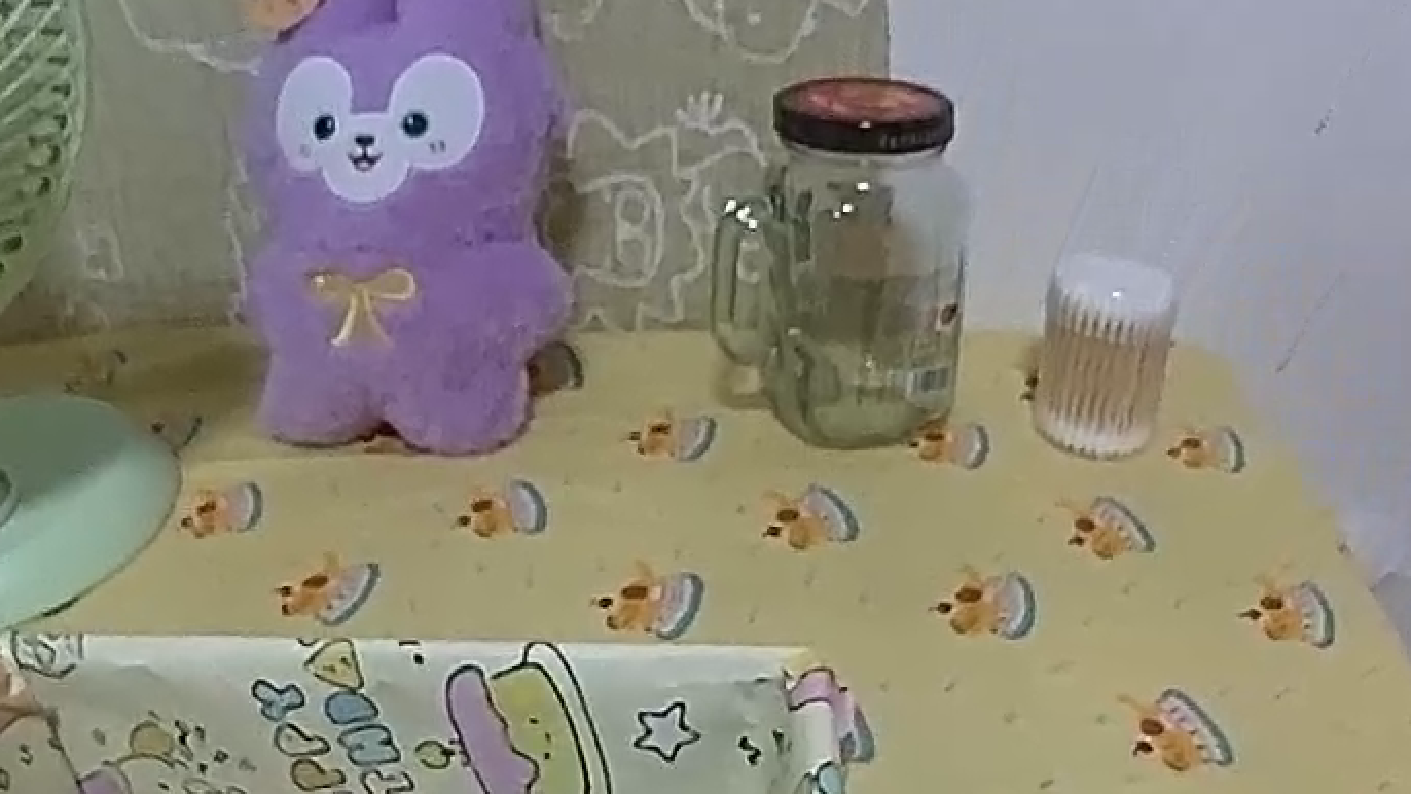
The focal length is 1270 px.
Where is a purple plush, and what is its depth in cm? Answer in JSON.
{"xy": [402, 122], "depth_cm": 49.4}
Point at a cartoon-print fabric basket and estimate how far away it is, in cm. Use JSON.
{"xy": [642, 780], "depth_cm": 27.7}
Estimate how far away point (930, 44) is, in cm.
53.3
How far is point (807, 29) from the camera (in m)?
0.535
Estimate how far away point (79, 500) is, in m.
0.499
